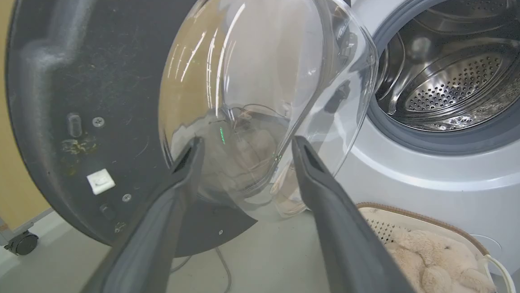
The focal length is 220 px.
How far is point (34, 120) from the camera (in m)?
0.141
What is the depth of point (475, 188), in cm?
45.8
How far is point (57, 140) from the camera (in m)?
0.152
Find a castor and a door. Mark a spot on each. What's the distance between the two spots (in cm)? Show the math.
Castor: at (23, 242), depth ≈ 57.6 cm
Door: at (79, 86), depth ≈ 15.0 cm
Offset in the image plane ≈ 62.8 cm
Depth offset = 57.6 - 15.0 = 42.6 cm
Straight-line distance = √(offset in the image plane² + depth offset²) = √(62.8² + 42.6²) = 75.9 cm
